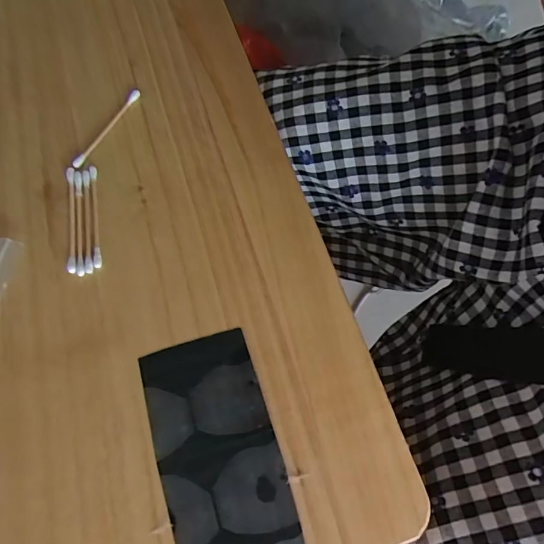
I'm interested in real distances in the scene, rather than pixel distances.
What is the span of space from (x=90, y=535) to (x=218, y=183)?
0.21m

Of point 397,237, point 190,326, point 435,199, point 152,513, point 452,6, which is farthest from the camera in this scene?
point 452,6

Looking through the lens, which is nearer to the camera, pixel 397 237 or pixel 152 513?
pixel 152 513

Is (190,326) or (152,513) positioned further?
(190,326)

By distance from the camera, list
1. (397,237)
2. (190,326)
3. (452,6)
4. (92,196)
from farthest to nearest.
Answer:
(452,6) > (397,237) > (92,196) > (190,326)

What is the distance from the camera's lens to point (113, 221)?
10.39 inches

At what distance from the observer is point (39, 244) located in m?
0.25

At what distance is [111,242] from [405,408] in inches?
8.83

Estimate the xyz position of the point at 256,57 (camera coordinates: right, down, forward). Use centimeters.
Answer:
(-3.2, -44.4, 86.9)

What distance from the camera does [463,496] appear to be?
0.759 feet

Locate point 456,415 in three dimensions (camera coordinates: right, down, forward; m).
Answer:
(0.114, 0.089, 0.260)

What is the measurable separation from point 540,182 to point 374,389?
154mm

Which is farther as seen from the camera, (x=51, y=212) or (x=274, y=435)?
(x=51, y=212)

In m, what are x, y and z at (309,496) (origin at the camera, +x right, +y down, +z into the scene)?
(0.019, 0.114, 0.213)

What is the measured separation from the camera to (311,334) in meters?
0.24

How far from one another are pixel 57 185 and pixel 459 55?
0.28m

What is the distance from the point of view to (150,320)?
0.24 meters

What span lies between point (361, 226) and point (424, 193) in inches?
2.79

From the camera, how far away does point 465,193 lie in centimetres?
29.8

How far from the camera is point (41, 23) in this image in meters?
0.32

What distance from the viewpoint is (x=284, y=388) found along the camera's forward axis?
0.23 meters

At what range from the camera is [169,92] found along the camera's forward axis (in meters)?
0.30

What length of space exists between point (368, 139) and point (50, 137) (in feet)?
0.72
